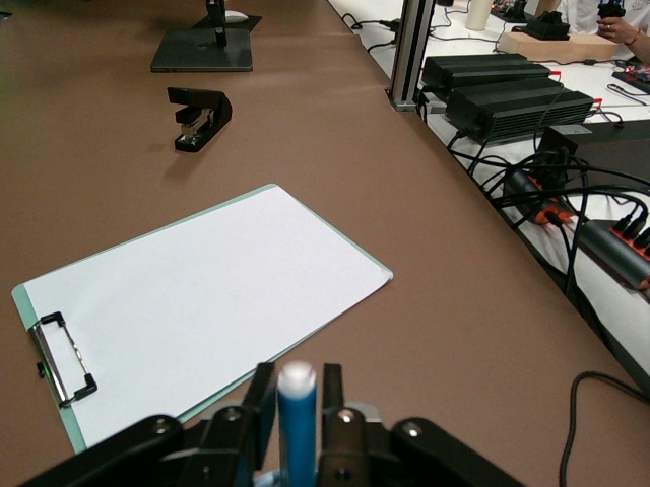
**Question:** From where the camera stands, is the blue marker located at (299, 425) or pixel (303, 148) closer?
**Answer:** the blue marker located at (299, 425)

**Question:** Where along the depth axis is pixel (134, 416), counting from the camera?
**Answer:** 28.9 cm

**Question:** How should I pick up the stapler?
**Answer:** Grip it firmly around the middle of its body, and avoid squeezing its arms together so it doesn't eject a staple.

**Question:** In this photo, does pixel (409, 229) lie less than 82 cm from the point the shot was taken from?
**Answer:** yes

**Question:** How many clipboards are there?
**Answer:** There is one clipboard.

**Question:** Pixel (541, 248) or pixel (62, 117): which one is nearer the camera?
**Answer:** pixel (541, 248)

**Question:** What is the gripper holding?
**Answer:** The gripper is holding a blue marker-like object with a whitish top end between its black fingers.

